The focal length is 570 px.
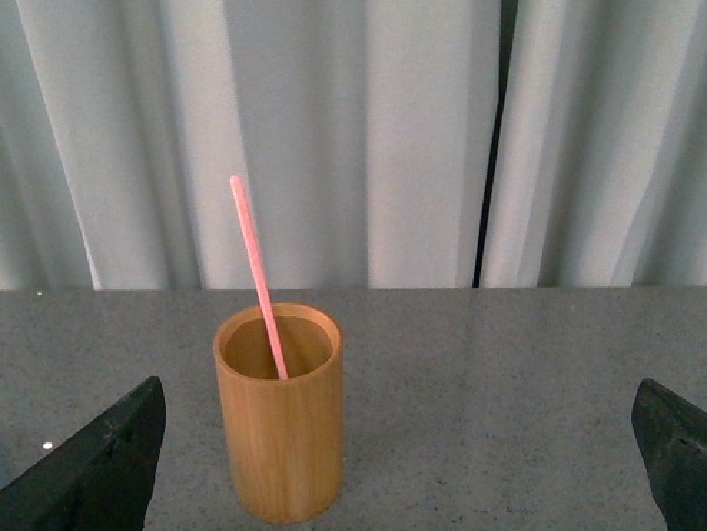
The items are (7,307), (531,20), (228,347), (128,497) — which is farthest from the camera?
(7,307)

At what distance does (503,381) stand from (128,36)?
0.473 m

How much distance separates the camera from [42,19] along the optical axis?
0.485m

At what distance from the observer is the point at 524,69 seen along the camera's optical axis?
52.7 centimetres

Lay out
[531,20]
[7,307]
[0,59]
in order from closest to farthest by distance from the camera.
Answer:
[531,20]
[0,59]
[7,307]

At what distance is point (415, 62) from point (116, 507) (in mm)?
499

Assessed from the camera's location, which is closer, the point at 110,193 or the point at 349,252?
the point at 110,193

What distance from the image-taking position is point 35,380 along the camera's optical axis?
1.679 feet

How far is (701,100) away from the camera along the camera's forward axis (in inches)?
22.92

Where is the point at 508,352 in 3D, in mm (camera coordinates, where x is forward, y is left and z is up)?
(551, -149, -84)

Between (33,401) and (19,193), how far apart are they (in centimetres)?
27.2

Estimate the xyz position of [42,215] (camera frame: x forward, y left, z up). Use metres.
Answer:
(0.660, 0.367, 0.059)

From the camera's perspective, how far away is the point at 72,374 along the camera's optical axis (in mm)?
520

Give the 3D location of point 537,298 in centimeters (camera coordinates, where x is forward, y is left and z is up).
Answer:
(63.4, -20.3, -3.7)

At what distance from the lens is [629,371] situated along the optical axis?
0.528 meters

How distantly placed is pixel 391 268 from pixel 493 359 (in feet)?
0.526

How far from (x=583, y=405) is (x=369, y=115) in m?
0.328

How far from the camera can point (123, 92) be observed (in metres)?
0.543

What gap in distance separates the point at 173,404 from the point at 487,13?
438 mm

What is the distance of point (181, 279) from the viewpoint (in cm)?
67.8

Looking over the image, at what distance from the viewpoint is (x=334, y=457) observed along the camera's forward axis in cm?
38.1

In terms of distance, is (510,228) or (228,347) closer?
(228,347)
